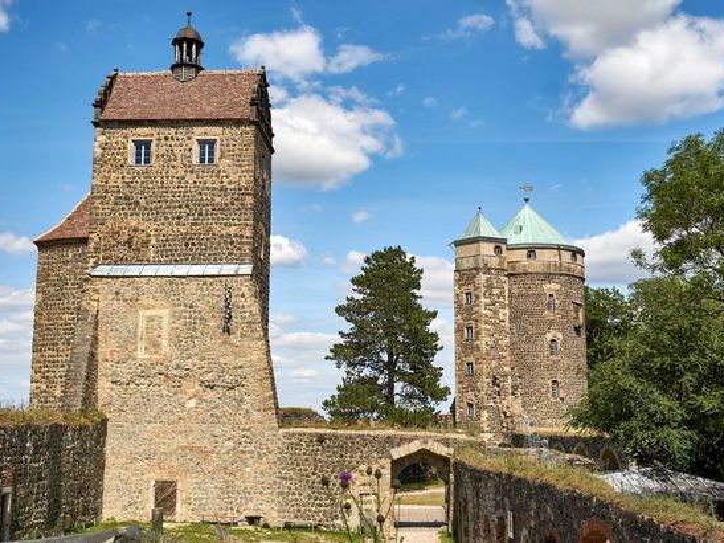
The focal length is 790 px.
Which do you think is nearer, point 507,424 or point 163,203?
point 163,203

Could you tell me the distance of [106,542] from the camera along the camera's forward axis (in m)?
11.6

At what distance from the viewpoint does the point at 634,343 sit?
2515 centimetres

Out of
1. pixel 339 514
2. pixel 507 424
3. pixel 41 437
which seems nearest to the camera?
pixel 41 437

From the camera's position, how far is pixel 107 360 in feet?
78.5

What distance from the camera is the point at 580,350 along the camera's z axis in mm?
44402

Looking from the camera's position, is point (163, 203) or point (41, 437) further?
point (163, 203)

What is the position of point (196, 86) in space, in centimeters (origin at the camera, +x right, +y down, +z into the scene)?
(-539, -602, 2593)

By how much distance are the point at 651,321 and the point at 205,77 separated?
1644 centimetres

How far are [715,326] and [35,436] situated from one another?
19480 millimetres

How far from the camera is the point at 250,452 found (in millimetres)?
23437

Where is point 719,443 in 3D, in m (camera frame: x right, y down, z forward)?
(10.71, 5.14, 23.64)

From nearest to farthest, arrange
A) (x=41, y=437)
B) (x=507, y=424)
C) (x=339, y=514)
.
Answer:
(x=41, y=437)
(x=339, y=514)
(x=507, y=424)

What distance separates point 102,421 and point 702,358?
17.9m

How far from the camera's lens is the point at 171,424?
23.6 metres

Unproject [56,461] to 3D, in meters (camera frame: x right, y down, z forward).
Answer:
(-7.56, 4.70, 19.73)

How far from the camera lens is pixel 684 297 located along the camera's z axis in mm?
21975

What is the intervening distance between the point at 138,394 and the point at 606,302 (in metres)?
37.5

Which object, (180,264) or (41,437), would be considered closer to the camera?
(41,437)

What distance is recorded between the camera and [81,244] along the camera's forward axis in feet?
83.3

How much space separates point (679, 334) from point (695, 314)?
147 centimetres

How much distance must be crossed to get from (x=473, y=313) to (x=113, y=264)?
2278 cm

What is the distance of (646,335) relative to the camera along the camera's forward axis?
978 inches
